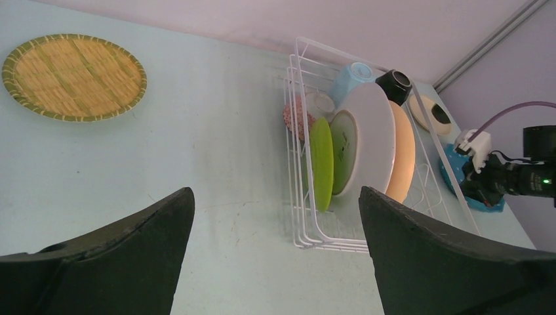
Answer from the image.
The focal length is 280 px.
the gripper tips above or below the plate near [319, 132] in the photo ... Below
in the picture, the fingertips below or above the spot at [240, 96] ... Below
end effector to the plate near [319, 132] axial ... 0.212 metres
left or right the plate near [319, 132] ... Right
